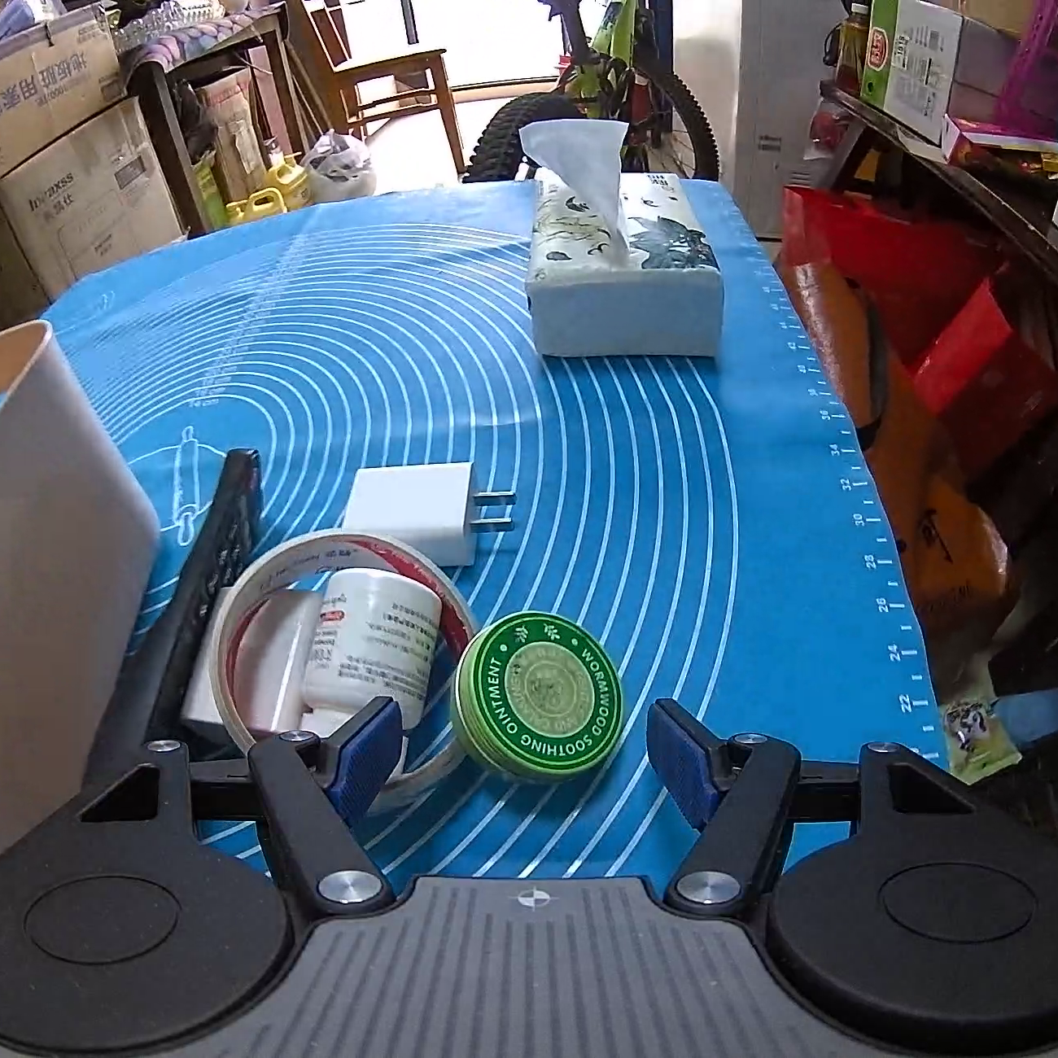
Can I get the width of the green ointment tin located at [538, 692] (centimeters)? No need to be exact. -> about 5 centimeters
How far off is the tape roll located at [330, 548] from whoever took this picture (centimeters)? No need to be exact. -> about 19 centimeters
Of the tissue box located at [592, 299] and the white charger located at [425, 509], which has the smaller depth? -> the white charger
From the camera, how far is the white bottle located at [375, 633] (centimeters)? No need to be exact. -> about 17 centimeters
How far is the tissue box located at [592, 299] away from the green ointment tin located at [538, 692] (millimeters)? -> about 190 millimeters
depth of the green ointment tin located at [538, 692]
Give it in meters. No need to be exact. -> about 0.17 meters
